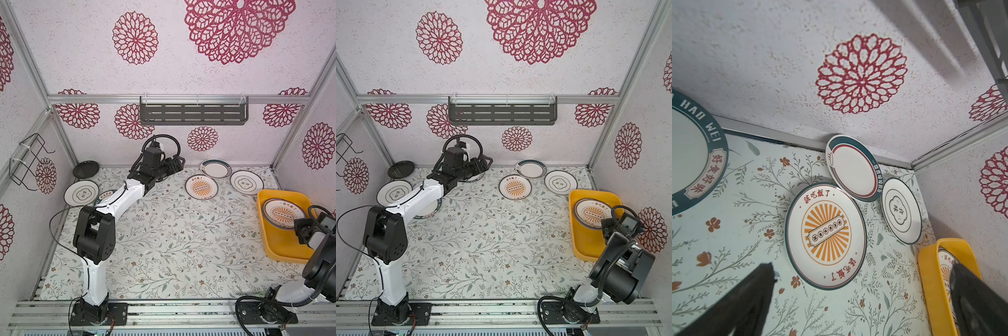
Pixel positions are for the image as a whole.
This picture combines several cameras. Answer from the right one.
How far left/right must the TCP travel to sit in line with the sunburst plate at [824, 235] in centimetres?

left by 6.5

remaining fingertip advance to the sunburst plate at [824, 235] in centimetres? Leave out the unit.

20.2

